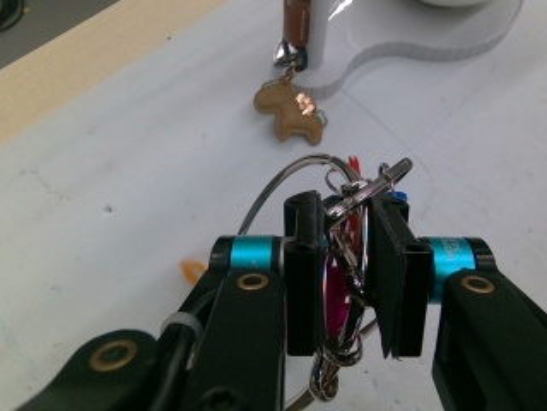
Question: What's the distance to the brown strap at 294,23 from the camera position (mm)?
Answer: 227

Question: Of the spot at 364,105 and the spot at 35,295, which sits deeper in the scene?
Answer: spot at 364,105

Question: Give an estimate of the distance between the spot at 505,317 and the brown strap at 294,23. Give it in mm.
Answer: 216

